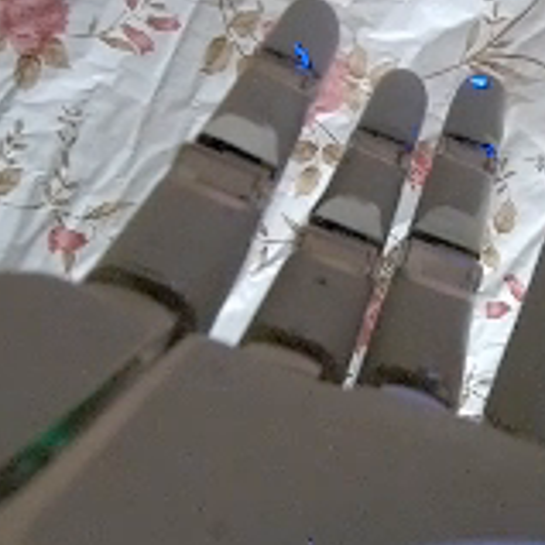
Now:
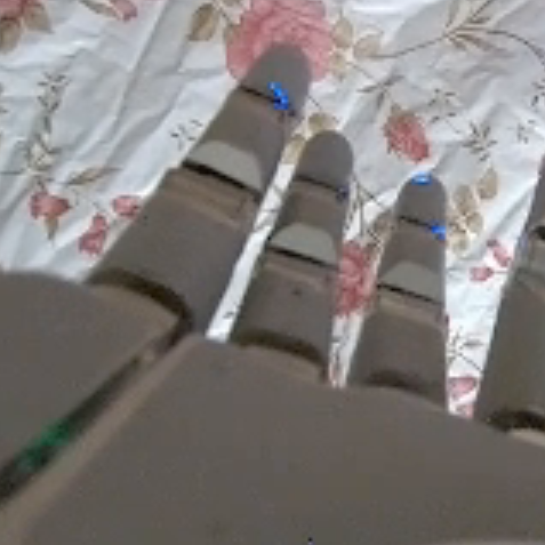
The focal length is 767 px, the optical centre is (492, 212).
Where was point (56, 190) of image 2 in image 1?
[73, 224]
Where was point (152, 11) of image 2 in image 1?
[167, 45]
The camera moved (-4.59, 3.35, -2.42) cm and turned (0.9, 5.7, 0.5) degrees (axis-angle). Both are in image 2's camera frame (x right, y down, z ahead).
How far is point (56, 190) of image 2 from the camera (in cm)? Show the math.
Same point in image 1: (73, 224)
Lens distortion: small
Without the rotation = (73, 224) rotated by (-0.9, -5.7, -0.5) degrees = (-32, 241)
Disparity in x = -32 - 56 = -88 px
Pixels from centre = -32 - 492 = -524 px
Depth = (focal length * move right - pixels from centre * move ahead) / disparity = (767 * (-4.59) - (-524) * (-2.42)) / (-88) = (-3520.53 - 1268.08) / (-88) = -4788.61 / (-88) = 54.4 cm
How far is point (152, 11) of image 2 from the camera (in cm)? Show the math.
Same point in image 1: (167, 45)
Lens distortion: small, but non-square pixels can throw off triangulation
Estimated depth: about 56.6 cm
